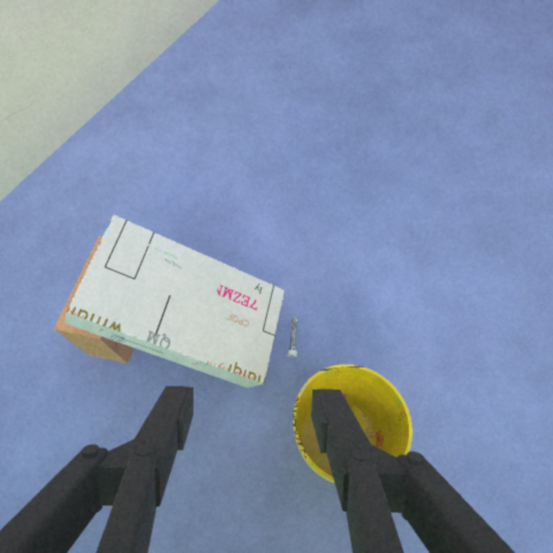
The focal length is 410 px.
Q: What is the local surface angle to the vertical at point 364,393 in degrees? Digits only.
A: 5
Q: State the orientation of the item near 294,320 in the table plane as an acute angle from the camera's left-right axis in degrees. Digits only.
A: 85
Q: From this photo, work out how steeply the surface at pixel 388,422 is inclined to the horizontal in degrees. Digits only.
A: 85
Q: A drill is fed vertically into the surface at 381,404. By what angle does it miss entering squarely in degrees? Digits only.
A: 86
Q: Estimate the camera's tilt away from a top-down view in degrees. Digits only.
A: 29
